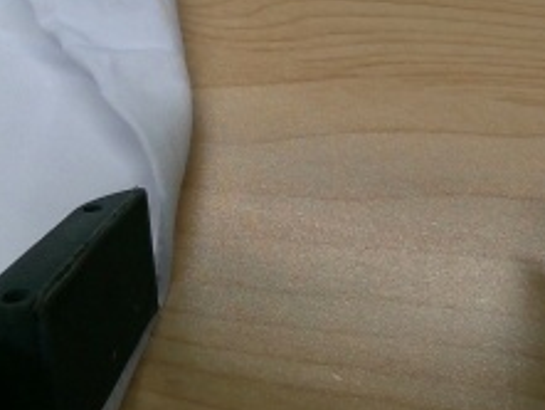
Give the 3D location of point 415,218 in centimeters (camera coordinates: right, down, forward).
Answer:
(3.0, 0.3, 10.9)

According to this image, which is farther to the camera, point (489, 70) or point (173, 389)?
point (489, 70)

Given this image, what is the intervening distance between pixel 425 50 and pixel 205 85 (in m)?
0.054

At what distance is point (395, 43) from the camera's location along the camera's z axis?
0.428ft

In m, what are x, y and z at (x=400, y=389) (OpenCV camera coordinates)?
(0.023, 0.032, 0.094)

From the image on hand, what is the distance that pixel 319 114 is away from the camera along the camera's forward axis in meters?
0.122

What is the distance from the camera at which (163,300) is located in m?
0.105

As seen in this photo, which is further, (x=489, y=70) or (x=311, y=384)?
(x=489, y=70)

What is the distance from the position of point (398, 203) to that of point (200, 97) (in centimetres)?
5.2

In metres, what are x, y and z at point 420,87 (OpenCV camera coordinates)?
(0.035, -0.028, 0.124)

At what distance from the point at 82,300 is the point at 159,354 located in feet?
0.117

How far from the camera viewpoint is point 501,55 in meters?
0.126

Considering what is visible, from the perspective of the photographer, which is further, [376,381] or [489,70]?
[489,70]

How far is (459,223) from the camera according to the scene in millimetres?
107

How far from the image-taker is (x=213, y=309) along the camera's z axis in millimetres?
103

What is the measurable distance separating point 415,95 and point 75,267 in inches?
3.40

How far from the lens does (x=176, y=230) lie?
0.112 m

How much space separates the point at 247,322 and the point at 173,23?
68 millimetres

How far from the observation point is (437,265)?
10.4 centimetres

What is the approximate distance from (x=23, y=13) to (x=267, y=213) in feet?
0.278

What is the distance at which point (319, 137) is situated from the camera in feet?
0.392
